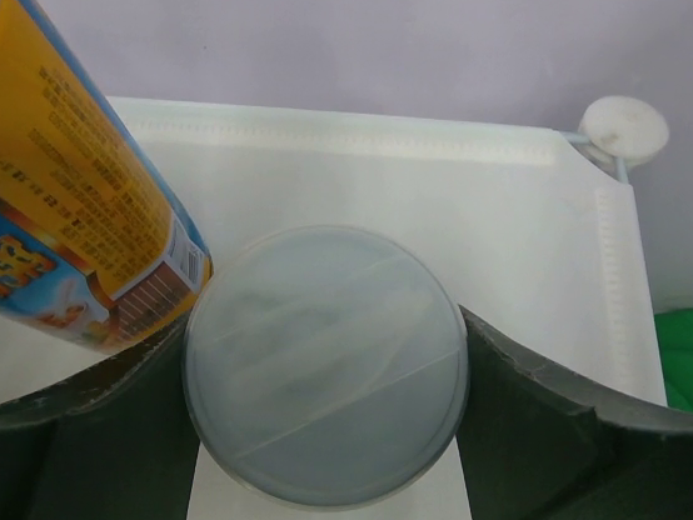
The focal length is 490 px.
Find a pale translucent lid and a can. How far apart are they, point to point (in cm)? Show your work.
Pale translucent lid: pixel (327, 368), depth ≈ 11.3 cm
Can: pixel (63, 233), depth ≈ 12.4 cm
Difference in the image plane ≈ 7.5 cm
Depth difference = 12.4 − 11.3 = 1.1 cm
Total distance = √(difference in the image plane² + depth difference²) = √(7.5² + 1.1²) = 7.6 cm
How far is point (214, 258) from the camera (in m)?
0.204
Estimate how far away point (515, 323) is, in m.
0.181
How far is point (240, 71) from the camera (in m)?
0.259
